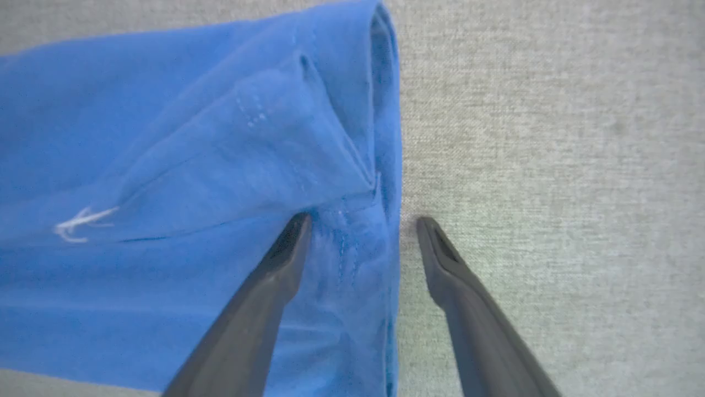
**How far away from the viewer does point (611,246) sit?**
approx. 9.4 cm

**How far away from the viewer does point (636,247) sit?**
approx. 9.3 cm

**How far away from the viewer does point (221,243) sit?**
approx. 9.9 cm

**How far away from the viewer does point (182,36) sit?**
approx. 8.9 cm

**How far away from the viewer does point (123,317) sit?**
approx. 10.9 cm

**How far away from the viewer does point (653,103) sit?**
approx. 8.6 cm

